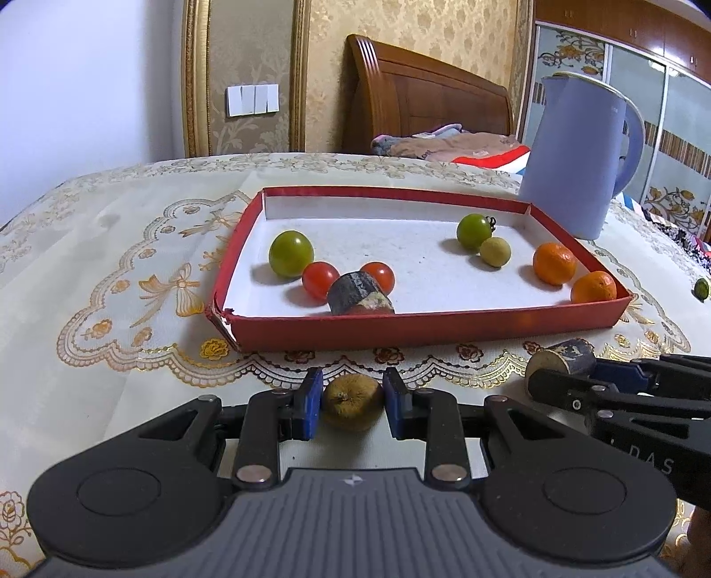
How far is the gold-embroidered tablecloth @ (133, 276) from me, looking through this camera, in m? 0.244 m
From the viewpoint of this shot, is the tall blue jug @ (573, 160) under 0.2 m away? no
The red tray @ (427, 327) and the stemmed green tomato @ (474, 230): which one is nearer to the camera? the red tray
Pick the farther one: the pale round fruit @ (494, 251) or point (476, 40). point (476, 40)
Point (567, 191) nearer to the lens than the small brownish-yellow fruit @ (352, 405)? no
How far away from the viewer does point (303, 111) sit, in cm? 97.0 cm
